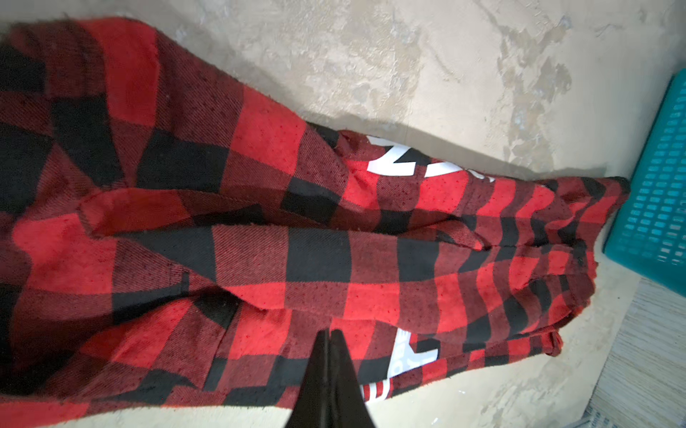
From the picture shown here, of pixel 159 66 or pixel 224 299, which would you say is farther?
pixel 224 299

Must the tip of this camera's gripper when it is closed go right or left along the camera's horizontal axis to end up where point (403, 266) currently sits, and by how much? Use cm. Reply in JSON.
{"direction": "right", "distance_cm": 5.2}

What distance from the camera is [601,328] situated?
1.514 feet

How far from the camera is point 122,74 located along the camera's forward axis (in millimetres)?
93

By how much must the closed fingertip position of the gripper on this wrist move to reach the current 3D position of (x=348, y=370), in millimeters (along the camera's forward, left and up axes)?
(-21, -7, 4)

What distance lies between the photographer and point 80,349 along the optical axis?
0.399 feet

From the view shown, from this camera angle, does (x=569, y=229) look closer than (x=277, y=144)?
No

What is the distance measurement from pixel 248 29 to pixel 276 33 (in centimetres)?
1.7

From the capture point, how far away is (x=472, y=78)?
0.703 feet

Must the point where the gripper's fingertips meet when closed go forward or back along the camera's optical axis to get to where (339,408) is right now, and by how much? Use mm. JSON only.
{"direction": "back", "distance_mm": 32}

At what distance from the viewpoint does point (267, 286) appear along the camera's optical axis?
5.33 inches

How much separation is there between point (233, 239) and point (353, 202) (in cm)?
8.0

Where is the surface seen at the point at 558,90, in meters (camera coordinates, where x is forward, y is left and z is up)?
(0.264, -0.254, 0.120)

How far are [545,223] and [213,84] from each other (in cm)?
36.6

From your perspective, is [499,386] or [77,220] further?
[499,386]

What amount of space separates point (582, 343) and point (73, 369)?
0.694 meters

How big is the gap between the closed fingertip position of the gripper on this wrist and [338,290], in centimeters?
5.4

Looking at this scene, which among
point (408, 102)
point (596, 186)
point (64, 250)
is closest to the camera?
point (64, 250)

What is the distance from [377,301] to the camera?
15.7 cm

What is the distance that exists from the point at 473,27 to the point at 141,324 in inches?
12.44

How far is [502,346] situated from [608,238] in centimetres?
26.9

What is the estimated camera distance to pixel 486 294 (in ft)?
0.755

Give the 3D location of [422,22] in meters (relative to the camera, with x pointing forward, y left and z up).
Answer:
(0.185, -0.072, 0.133)

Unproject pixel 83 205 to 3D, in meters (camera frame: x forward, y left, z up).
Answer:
(0.109, 0.112, 0.000)

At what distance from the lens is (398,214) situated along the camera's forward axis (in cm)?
18.8

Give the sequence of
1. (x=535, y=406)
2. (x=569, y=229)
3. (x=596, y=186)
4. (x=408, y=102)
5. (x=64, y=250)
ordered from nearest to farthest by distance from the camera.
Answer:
(x=64, y=250) < (x=408, y=102) < (x=596, y=186) < (x=569, y=229) < (x=535, y=406)

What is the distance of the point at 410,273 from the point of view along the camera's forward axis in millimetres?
168
